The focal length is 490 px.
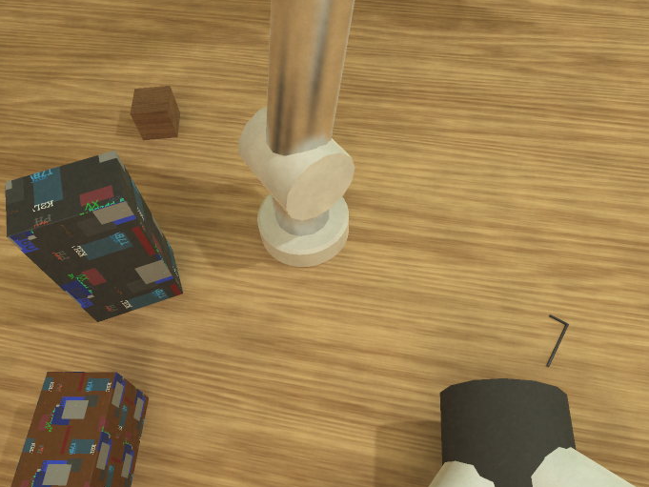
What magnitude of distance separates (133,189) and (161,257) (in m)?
0.073

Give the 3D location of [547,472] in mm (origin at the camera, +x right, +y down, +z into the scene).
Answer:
(150, 154, 330)

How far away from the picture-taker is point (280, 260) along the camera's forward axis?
1.872ft

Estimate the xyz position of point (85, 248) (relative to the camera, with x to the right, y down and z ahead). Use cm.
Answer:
(-21.6, 0.5, 44.3)

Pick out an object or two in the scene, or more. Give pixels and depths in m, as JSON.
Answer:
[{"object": "box", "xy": [76, 459], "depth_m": 0.388}, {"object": "block", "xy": [155, 112], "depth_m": 0.656}]

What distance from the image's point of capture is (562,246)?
22.60 inches

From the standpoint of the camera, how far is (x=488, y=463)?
1.126 ft

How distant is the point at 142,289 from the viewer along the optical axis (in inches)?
20.64

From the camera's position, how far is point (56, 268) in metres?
0.450

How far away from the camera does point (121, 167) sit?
0.449 m

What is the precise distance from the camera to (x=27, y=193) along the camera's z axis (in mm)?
423

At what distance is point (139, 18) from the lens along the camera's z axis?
85.2 cm

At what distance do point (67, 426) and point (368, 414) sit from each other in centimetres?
26.8

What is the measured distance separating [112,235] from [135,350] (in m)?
0.147

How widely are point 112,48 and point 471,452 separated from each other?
2.609 feet
